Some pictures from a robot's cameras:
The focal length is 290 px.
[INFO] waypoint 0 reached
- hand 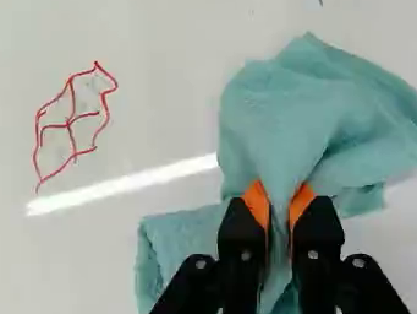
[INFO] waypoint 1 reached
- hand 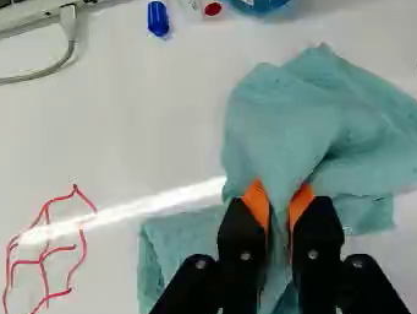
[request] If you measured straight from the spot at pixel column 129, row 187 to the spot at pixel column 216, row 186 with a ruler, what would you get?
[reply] Estimated: 0.072 m.
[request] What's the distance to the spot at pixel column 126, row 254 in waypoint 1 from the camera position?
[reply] It's 0.250 m away.
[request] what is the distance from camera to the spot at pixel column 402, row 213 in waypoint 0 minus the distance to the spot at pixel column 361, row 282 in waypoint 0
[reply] The spot at pixel column 402, row 213 in waypoint 0 sits 0.097 m further back.
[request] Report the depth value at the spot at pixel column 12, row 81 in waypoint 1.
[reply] About 0.305 m.
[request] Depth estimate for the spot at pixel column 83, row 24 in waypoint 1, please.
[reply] It's about 0.301 m away.
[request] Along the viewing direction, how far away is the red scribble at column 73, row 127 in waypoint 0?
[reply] Estimated at 0.284 m.
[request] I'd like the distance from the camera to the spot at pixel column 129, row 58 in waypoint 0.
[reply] Around 0.281 m.
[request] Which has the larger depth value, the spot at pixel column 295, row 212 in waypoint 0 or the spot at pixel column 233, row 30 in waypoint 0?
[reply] The spot at pixel column 233, row 30 in waypoint 0 is more distant.
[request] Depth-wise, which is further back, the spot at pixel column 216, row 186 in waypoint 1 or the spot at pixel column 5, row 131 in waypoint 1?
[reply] The spot at pixel column 5, row 131 in waypoint 1, it's more distant.
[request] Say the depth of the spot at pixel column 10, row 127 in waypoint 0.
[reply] I'd estimate 0.299 m.
